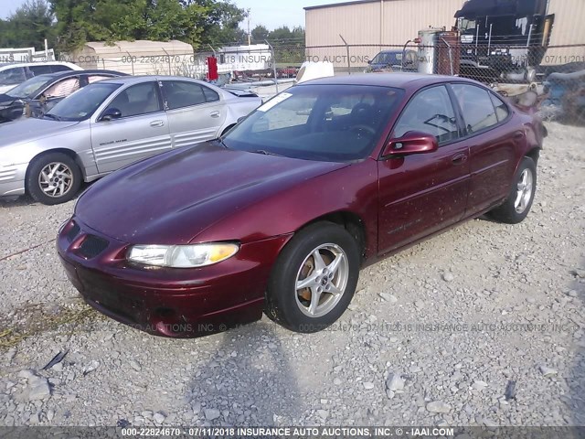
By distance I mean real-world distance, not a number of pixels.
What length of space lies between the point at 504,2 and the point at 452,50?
200 inches

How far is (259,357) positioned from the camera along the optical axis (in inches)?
126

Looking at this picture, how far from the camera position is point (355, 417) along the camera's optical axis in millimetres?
2711

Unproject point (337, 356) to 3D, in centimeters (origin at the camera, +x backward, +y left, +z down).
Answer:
(-321, -27, 82)

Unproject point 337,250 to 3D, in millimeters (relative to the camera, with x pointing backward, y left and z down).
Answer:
(-3424, -288, 195)

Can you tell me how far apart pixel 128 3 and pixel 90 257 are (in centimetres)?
4120

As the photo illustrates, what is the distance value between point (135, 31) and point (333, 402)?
134ft

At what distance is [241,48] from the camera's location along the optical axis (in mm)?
29031

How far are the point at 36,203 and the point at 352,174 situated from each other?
487cm

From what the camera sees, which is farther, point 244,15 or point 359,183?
point 244,15

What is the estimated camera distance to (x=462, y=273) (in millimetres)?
4297

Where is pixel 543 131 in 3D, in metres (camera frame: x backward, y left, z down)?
(-5.78, -2.70, -0.95)

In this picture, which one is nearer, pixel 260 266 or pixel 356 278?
pixel 260 266

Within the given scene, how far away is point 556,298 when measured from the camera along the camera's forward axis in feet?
12.7

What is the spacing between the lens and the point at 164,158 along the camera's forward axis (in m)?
4.19

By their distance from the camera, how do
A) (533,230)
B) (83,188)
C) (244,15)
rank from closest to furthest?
(533,230) < (83,188) < (244,15)

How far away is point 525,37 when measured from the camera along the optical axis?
16.5 meters

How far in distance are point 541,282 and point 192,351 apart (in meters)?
2.68

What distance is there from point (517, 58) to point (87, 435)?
14.8 m

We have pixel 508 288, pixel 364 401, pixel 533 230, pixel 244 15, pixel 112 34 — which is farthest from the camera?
pixel 244 15

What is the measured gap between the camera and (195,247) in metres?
2.90

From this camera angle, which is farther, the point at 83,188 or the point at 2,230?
the point at 83,188

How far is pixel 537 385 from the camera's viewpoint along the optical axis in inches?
114
